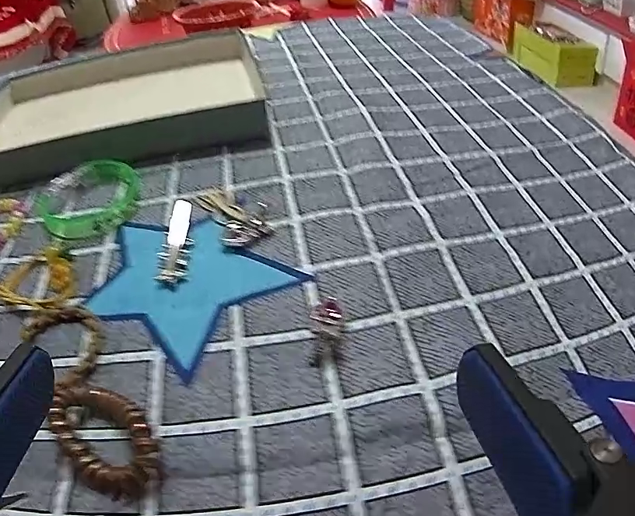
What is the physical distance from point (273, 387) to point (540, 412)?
0.141 metres

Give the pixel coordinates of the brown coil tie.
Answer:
(103, 437)

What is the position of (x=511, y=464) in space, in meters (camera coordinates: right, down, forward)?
(0.039, 0.041, 0.084)

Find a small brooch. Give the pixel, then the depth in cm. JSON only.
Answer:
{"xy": [327, 319], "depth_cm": 23.1}

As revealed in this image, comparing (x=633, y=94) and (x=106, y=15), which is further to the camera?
(x=106, y=15)

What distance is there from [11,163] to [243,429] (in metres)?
0.286

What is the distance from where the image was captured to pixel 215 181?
0.324 m

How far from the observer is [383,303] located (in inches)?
9.49

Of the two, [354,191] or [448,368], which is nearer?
[448,368]

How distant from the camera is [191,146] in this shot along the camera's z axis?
35.1cm

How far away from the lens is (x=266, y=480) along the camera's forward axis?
0.568 feet

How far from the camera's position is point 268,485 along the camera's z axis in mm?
171

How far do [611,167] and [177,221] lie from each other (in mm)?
326

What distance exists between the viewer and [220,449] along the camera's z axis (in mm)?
183

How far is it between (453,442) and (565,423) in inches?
4.51

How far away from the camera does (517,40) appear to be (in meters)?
1.877

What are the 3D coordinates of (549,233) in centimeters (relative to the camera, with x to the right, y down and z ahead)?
(14.6, -1.2, 27.4)

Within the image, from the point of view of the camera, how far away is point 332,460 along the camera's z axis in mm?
179

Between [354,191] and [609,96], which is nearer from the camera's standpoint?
[354,191]
